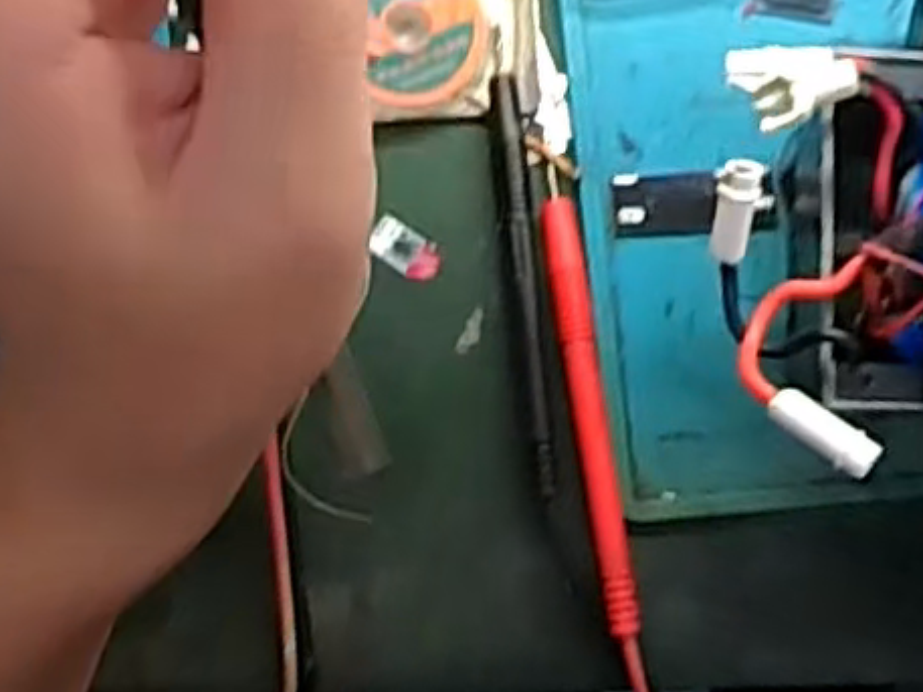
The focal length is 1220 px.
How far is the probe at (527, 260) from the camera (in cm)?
32.1
